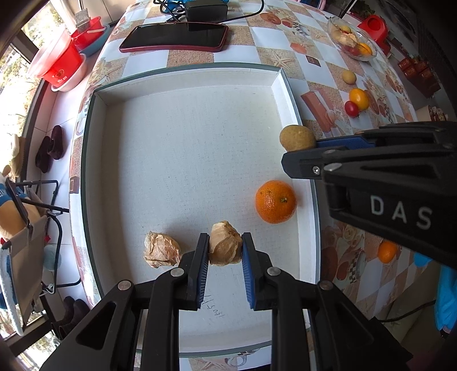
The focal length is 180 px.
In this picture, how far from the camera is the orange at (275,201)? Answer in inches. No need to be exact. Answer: About 5 in.
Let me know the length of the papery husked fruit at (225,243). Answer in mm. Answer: About 28 mm.
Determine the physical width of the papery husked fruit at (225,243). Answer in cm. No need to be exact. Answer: About 2 cm.
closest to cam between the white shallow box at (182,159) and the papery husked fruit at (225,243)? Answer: The papery husked fruit.
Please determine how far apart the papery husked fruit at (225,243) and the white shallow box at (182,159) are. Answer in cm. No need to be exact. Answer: About 9 cm.
